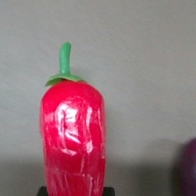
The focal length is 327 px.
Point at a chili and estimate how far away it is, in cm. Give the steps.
Location: (72, 150)
Edges: (45, 162), (105, 161)
Size in pixels = sqrt((105 - 45)^2 + (162 - 161)^2) = 60 px
True size: about 2.5 cm
Depth = focal length * true size / size in pixels = 327 * 2.5 / 60 = 13.6 cm
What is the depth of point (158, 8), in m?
0.210
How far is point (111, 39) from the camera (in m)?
0.204
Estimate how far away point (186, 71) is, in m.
0.206
